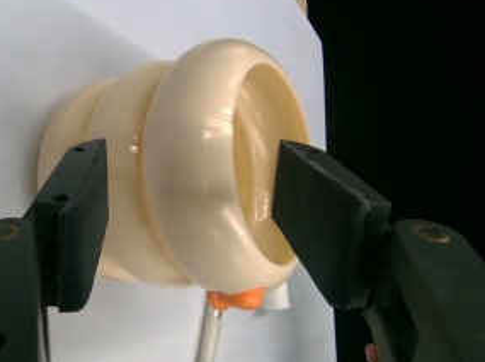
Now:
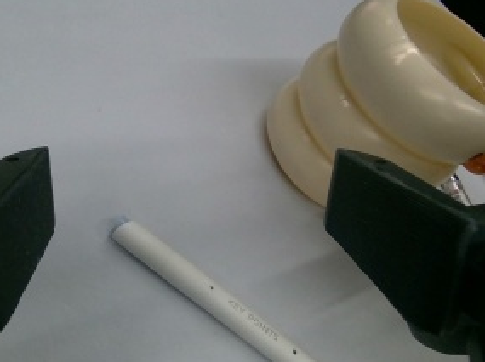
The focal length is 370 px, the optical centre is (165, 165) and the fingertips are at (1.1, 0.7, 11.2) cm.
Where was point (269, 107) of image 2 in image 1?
[70, 101]
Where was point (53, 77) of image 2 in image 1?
out of view
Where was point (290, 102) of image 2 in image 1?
[83, 113]
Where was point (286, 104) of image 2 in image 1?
[79, 113]
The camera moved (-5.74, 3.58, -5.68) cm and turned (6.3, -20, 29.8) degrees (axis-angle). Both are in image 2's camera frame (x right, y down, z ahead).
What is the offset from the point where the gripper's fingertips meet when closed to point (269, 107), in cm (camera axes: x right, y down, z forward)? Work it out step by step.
In image 1: (70, 101)
Lens distortion: small
Without the rotation = (70, 101) rotated by (-6.3, 20, -29.8) degrees = (188, 163)
Shift in x = 188 − 269 = -81 px
Pixels from centre = 188 − 165 = 23 px
Depth = (focal length × move right − pixels from centre × move ahead) ÷ shift = (370 × (-5.74) − 23 × (-5.68)) ÷ (-81) = (-2123.8 − (-130.64)) ÷ (-81) = -1993.16 ÷ (-81) = 24.6 cm
Right of the camera = (x − centre x) × depth ÷ focal length = (269 − 165) × 24.6 ÷ 370 = 6.9 cm
Down from the camera = (y − centre y) × depth ÷ focal length = (107 − 165) × 24.6 ÷ 370 = -3.9 cm
Offset = (right, down, depth) − fingertips = (6.9, -3.9, 24.6) − (1.1, 0.7, 11.2) = (5.8, -4.6, 13.4) cm
Would the fingertips close on that exact spot? no
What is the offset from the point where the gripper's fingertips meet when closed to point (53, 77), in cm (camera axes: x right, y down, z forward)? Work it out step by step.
In image 1: out of view, so can't triangulate
Estimated depth ≈ 20.4 cm
Right of the camera = (x − centre x) × depth ÷ focal length = (53 − 165) × 20.4 ÷ 370 = -6.2 cm
Down from the camera = (y − centre y) × depth ÷ focal length = (77 − 165) × 20.4 ÷ 370 = -4.9 cm
Offset = (right, down, depth) − fingertips = (-6.2, -4.9, 20.4) − (1.1, 0.7, 11.2) = (-7.3, -5.6, 9.2) cm
Would the fingertips close on that exact spot? no
